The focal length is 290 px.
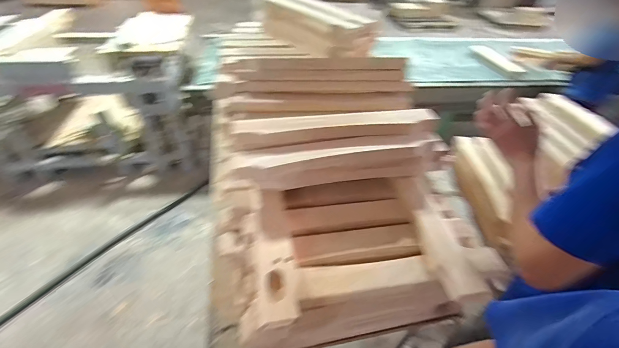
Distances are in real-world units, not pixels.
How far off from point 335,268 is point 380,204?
210 millimetres

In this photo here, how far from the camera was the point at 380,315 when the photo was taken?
0.61 m

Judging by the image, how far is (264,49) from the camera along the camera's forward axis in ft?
3.17

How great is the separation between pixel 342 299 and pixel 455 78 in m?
1.89

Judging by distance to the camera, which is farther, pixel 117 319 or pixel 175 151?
pixel 175 151

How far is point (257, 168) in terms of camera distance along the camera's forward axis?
0.61 meters

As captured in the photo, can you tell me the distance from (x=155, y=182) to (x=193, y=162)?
294 millimetres

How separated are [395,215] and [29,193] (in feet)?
7.03

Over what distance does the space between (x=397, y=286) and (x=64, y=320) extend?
159.8 cm

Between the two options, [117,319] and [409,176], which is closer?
[409,176]

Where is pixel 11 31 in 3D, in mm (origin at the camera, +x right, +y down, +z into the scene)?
(-1934, -927, 1874)

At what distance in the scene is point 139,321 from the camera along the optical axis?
1378 mm

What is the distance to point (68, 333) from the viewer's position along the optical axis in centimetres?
133.4

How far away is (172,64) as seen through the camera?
1.78 meters

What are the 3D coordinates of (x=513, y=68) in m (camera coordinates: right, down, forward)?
(1.399, -0.720, 1.976)

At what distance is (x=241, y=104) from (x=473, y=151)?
2.940ft

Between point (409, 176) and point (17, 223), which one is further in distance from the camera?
point (17, 223)

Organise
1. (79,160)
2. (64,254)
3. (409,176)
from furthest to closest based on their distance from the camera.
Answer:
(79,160), (64,254), (409,176)

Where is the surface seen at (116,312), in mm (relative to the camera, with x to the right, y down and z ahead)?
(-902, 648, 1346)

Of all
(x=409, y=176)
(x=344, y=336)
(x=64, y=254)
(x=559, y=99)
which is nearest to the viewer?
(x=344, y=336)

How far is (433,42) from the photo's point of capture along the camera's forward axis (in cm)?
233.1

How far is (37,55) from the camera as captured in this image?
1.56 metres

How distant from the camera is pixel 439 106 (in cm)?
201.4
